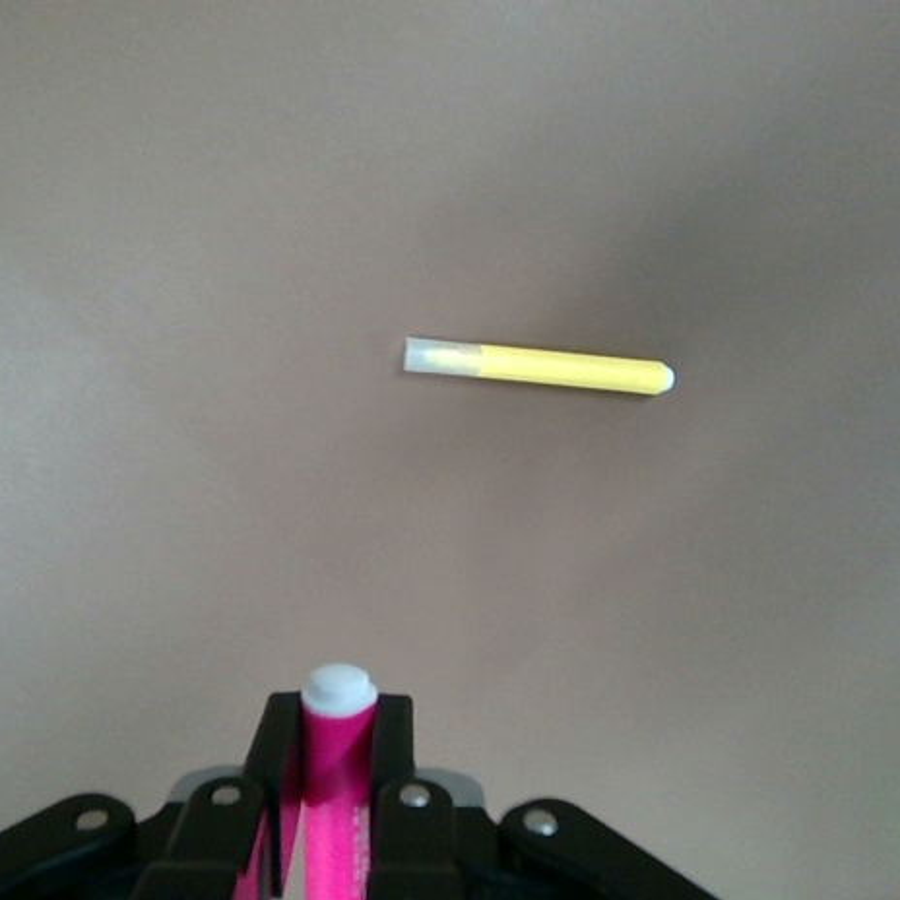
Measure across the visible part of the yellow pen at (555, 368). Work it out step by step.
True span ~ 13.5 cm
Edges: (405, 353), (673, 380)
Apparent span = sqrt((673 - 405)**2 + (380 - 353)**2) = 269 px
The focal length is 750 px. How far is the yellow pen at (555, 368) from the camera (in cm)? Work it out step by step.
Depth = focal length * true span / apparent span = 750 * 13.5 / 269 = 37.6 cm
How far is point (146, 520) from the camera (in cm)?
36.7
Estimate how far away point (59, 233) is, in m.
0.331
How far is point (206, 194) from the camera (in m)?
0.334
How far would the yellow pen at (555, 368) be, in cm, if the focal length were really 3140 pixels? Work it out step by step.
Depth = focal length * true span / apparent span = 3140 * 13.5 / 269 = 157.6 cm
